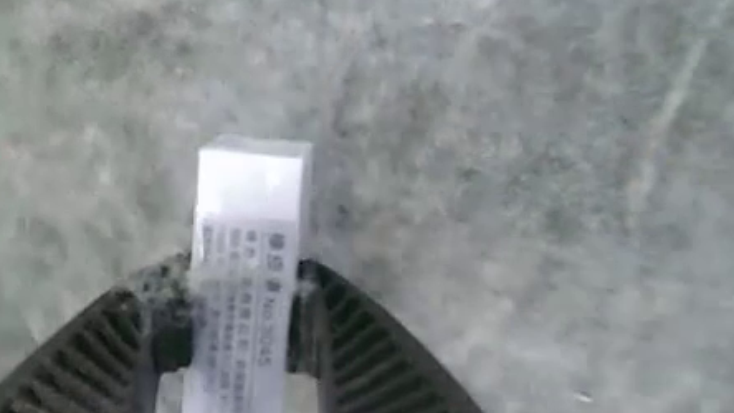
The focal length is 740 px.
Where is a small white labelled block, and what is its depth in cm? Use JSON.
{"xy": [250, 260], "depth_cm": 11.9}
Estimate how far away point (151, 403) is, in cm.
10.7
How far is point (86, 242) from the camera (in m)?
0.154
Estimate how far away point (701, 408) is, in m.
0.152
